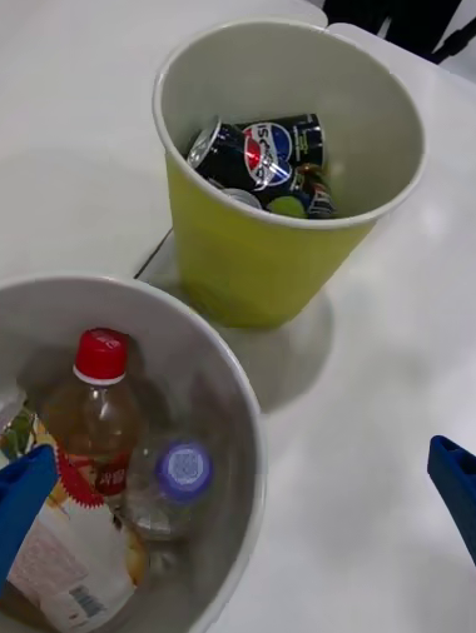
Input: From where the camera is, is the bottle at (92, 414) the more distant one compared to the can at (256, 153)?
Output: No.
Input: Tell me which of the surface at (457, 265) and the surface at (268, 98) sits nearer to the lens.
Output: The surface at (268, 98).
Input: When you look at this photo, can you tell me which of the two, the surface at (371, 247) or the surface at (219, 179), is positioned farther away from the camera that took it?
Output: The surface at (371, 247).
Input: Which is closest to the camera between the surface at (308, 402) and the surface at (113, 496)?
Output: The surface at (113, 496).
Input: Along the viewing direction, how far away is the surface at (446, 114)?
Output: 731 millimetres.
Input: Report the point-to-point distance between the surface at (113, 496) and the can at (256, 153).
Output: 281 millimetres.
